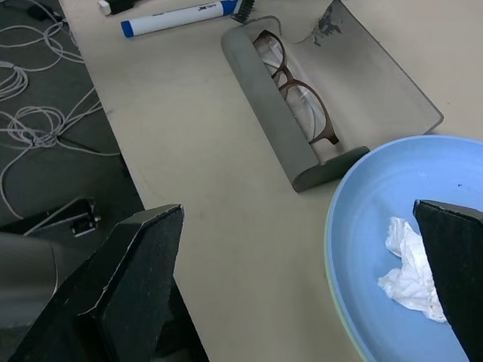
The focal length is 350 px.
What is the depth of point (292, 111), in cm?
24.4
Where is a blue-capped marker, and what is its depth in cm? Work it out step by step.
Location: (164, 20)
Edge pixels: (123, 30), (235, 6)
Size in the image = √((235 − 123)² + (30 − 6)²) = 115 px
True size ≈ 10.5 cm
Distance = focal length × true size / size in the image = 350 × 10.5 / 115 = 32.0 cm
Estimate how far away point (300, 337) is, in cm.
18.9
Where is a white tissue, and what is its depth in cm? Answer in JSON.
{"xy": [409, 284], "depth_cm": 18.2}
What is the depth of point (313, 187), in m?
0.24
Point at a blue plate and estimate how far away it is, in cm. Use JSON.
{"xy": [451, 169], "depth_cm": 23.7}
